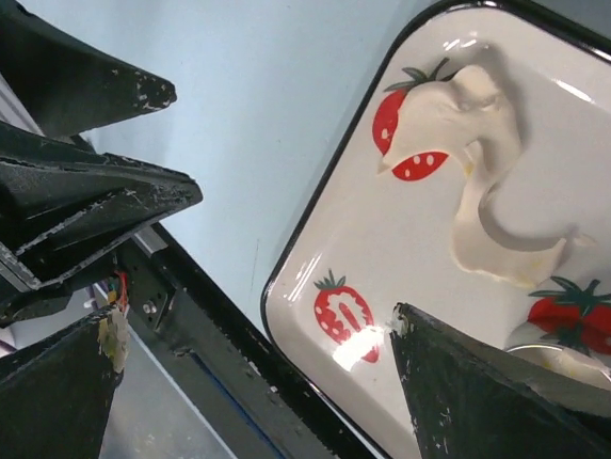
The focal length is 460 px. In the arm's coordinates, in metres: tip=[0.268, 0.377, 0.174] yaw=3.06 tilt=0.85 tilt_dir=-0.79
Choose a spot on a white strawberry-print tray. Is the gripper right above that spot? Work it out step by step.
White strawberry-print tray: pixel (605, 184)
Going straight down, the gripper lands at: (436, 214)
Gap right in the image: about 0.073 m
Gap up in the image: about 0.028 m
Image right, in the arm's axes = (cos(yaw), sin(yaw)) = (cos(3.06), sin(3.06)) = (-0.997, 0.082)
Image up, in the arm's axes = (-sin(yaw), cos(yaw)) = (-0.082, -0.997)
Move = gap right * image right + gap up * image up = 0.073 * (-0.997, 0.082) + 0.028 * (-0.082, -0.997) = (-0.075, -0.022) m
New position = tip + move = (0.268, 0.377) + (-0.075, -0.022) = (0.193, 0.355) m
Length of the move = sqrt((-0.075)^2 + (-0.022)^2) = 0.078 m
Lined up (within 0.02 m)? 0.078 >= 0.02, so no
